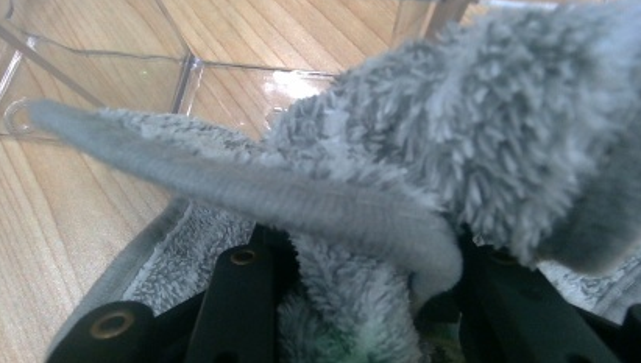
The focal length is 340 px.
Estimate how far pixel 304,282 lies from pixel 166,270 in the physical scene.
The 3D distance between pixel 166,270 and pixel 304,282 comes to 4.4 centimetres.
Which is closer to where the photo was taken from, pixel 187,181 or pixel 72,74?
Comparing pixel 187,181 and pixel 72,74, the smaller distance from the camera belongs to pixel 187,181.
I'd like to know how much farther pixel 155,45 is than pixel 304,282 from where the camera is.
The distance from the camera to pixel 155,45 exceeds that to pixel 304,282 by 7.0 centimetres.
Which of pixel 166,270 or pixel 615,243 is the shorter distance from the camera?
Between pixel 166,270 and pixel 615,243, the one that comes first in depth is pixel 615,243.
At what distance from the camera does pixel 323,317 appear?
From where the picture was taken, pixel 323,317 is about 7.2 centimetres away.
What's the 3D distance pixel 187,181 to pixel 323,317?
Pixel 187,181 and pixel 323,317 are 4.4 centimetres apart.
